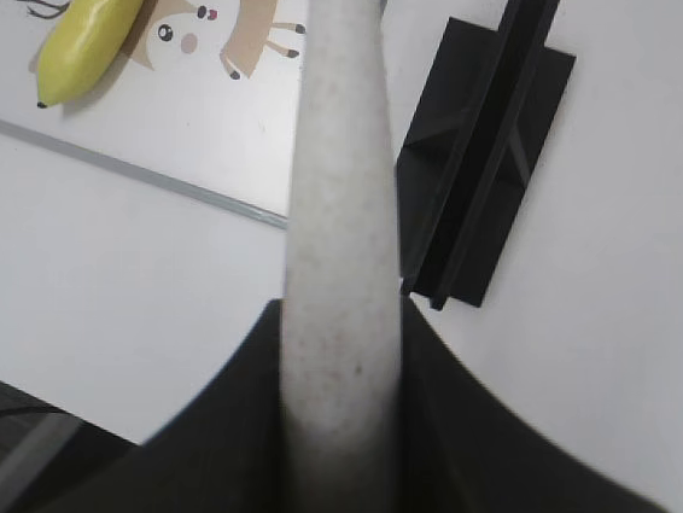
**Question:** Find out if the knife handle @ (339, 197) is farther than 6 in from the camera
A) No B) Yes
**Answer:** A) No

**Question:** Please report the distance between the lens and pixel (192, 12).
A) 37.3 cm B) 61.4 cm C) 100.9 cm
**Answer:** A) 37.3 cm

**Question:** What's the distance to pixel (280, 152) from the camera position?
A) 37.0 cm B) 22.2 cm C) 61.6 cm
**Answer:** A) 37.0 cm

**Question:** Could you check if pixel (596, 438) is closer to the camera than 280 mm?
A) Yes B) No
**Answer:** B) No

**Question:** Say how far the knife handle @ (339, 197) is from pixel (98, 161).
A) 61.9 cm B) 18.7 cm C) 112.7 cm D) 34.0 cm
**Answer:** D) 34.0 cm

